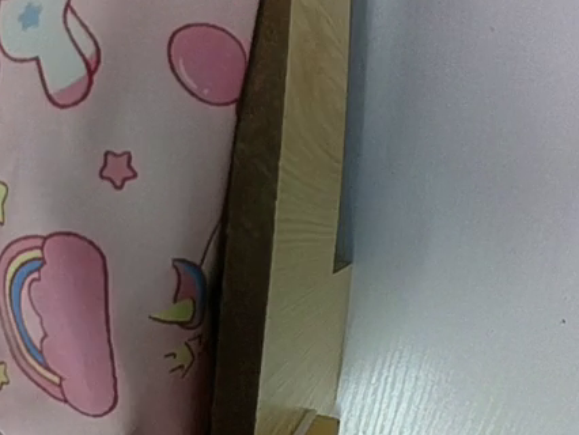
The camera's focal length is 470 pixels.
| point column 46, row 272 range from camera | 3.2 in. |
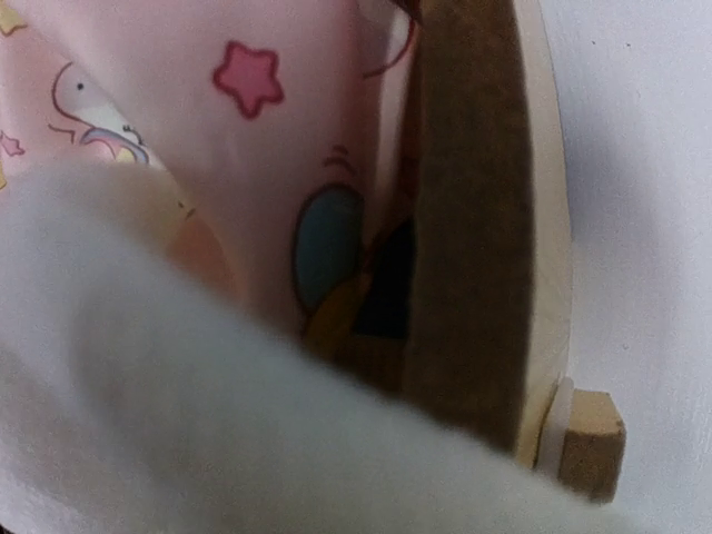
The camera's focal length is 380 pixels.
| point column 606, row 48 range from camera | 4.4 in. |
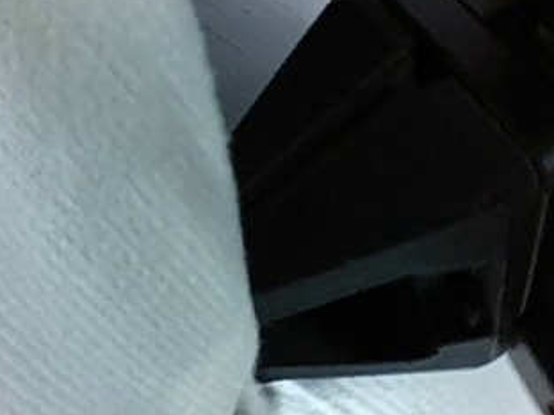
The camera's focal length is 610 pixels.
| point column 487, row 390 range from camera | 6.5 in. |
